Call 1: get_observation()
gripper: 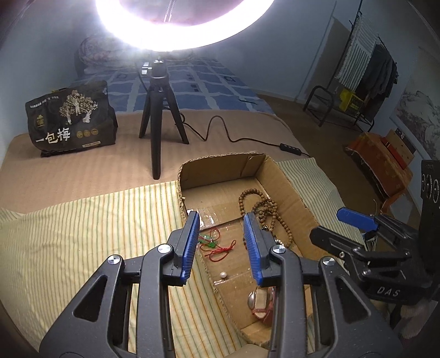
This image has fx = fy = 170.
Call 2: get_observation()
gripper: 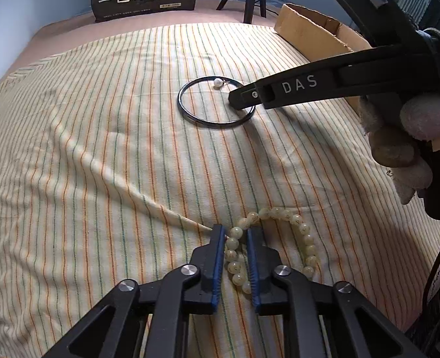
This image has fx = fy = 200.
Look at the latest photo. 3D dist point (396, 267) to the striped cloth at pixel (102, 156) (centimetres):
26.0
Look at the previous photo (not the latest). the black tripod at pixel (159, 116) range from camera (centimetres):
25.6
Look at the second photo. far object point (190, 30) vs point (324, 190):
point (190, 30)
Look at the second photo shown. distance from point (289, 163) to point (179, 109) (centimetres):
10.0
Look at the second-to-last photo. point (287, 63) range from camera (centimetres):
147.5
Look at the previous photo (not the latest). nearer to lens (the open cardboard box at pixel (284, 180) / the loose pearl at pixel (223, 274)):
loose pearl
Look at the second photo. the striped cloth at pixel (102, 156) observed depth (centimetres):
13.2
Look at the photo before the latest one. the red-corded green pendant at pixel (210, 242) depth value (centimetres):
23.5
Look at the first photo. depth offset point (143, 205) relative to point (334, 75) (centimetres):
-99.4
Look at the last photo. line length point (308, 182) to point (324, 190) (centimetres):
1.6
